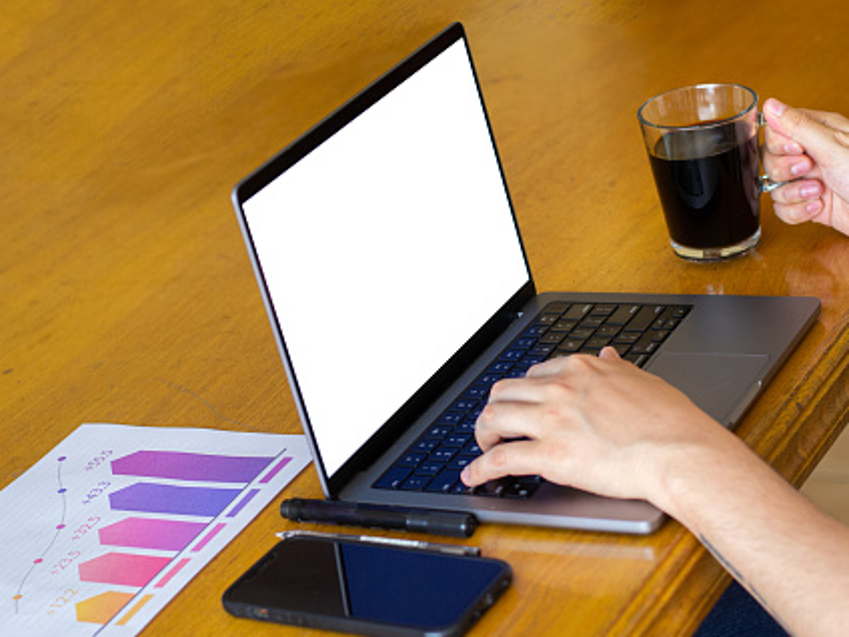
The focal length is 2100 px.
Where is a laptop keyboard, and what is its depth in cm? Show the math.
Pixel: (515, 359)
Opposite edges: (379, 487), (687, 307)
Span in the image = sqrt((687 - 379)^2 + (487 - 307)^2) = 357 px
Actual span: about 22.6 cm
Depth = focal length * actual span / span in the image = 2100 * 22.6 / 357 = 132.9 cm
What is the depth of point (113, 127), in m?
1.88
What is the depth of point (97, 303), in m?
1.57
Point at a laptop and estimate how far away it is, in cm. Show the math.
Pixel: (453, 301)
Opposite edges: (245, 181), (733, 425)
Span in the image = sqrt((733 - 245)^2 + (425 - 181)^2) = 546 px
Actual span: about 33.3 cm
Depth = focal length * actual span / span in the image = 2100 * 33.3 / 546 = 128.1 cm
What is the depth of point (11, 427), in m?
1.42
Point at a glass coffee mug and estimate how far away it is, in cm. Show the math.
Pixel: (707, 167)
Opposite edges: (695, 87), (721, 257)
Span in the image = sqrt((721 - 695)^2 + (257 - 87)^2) = 172 px
Actual span: about 11.6 cm
Depth = focal length * actual span / span in the image = 2100 * 11.6 / 172 = 141.6 cm
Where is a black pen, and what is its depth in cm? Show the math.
Pixel: (381, 517)
Opposite edges: (281, 507), (475, 525)
Span in the image = sqrt((475 - 281)^2 + (525 - 507)^2) = 195 px
Actual span: about 11.0 cm
Depth = focal length * actual span / span in the image = 2100 * 11.0 / 195 = 118.5 cm
